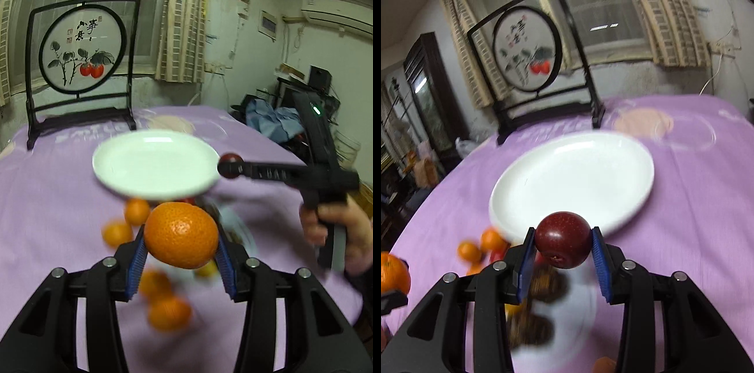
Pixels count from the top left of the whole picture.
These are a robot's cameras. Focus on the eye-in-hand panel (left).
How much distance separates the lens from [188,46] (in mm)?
848

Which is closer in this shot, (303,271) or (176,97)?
(303,271)

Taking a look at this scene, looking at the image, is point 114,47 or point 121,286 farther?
point 114,47

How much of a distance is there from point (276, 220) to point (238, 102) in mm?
1436

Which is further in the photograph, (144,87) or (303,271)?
(144,87)

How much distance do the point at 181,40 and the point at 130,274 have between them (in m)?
1.14

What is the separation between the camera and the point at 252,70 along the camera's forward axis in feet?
4.18

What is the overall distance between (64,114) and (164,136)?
1.148 feet

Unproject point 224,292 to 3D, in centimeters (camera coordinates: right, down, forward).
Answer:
(4.5, 12.4, 18.0)

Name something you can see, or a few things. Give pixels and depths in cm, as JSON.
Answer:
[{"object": "black stand", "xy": [81, 62], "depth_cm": 36.3}, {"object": "orange mandarin", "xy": [181, 234], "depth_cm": 9.9}, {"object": "purple tablecloth", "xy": [35, 201], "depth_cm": 23.1}, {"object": "white oval plate", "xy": [156, 165], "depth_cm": 36.7}]

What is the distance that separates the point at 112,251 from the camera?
0.20 m

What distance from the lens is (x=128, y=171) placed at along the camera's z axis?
337 millimetres

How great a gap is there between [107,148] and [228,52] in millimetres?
1341

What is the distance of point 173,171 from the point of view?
1.176 ft

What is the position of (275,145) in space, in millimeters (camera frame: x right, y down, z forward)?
(314, -142, 562)

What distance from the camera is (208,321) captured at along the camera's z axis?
15.0 centimetres

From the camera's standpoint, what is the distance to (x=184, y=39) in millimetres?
792

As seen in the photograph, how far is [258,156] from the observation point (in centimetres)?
47.0
